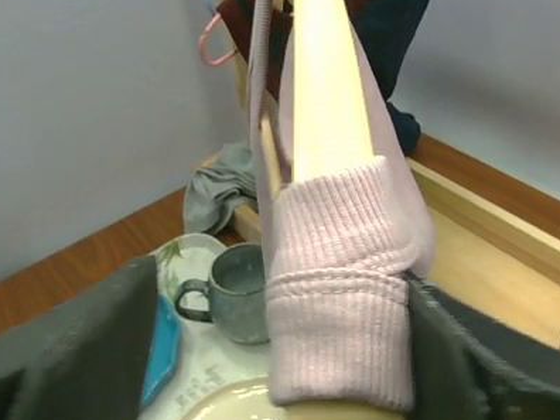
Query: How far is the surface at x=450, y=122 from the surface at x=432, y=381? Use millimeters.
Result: 866 millimeters
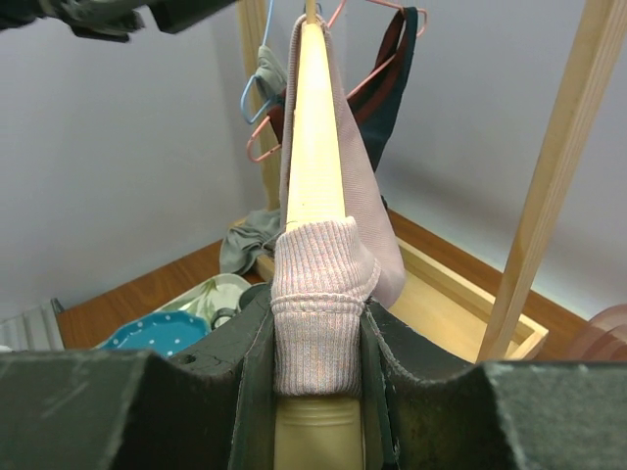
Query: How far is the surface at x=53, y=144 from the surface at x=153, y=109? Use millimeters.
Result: 171 millimeters
